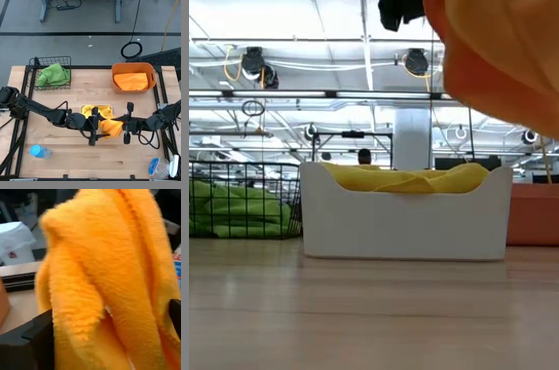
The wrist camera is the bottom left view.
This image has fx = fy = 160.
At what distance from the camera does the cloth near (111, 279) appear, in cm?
About 7.6 centimetres
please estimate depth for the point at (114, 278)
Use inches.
About 3.0 inches
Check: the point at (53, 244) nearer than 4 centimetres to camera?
Nope
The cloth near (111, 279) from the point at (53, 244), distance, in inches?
About 1.2 inches
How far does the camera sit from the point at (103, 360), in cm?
About 7.4 centimetres
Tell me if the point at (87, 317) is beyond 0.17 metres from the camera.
Nope
